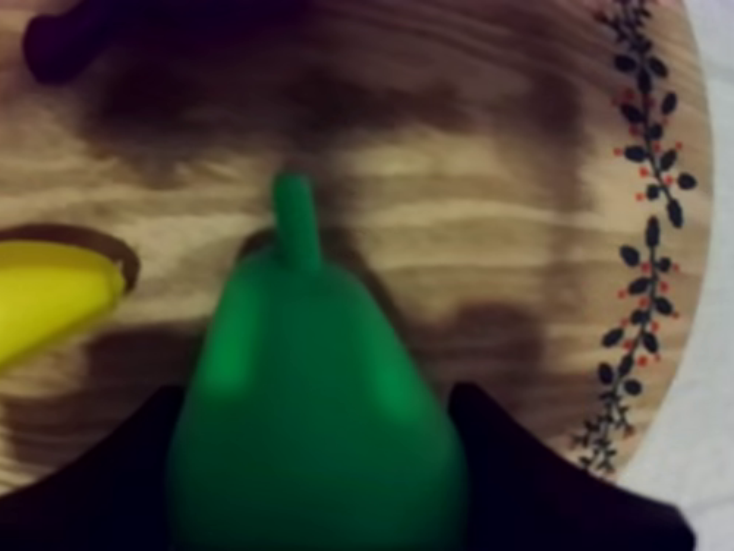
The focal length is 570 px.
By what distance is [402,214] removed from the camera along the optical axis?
0.131 m

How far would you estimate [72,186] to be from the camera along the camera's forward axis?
11.5 cm

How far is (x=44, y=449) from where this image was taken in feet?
0.404

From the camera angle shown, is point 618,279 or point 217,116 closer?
point 217,116

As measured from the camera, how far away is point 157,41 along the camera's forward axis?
11.3 cm

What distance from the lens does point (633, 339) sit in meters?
0.143

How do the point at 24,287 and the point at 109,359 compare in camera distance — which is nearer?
the point at 24,287

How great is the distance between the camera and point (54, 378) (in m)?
0.121

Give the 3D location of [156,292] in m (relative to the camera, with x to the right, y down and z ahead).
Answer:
(-0.048, 0.004, 0.124)

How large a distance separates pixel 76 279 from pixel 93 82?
0.046m

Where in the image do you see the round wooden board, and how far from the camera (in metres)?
(462, 192), 0.133 metres

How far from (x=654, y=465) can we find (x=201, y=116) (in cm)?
17.7

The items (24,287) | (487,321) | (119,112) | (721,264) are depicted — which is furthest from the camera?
(721,264)

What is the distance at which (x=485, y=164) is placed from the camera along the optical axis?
0.132 m

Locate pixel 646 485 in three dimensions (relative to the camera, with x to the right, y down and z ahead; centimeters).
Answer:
(9.9, 7.3, 17.4)

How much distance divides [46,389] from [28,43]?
3.20 inches

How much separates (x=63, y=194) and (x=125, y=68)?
0.104 feet

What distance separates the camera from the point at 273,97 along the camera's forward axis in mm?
121

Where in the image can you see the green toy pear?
(308, 396)
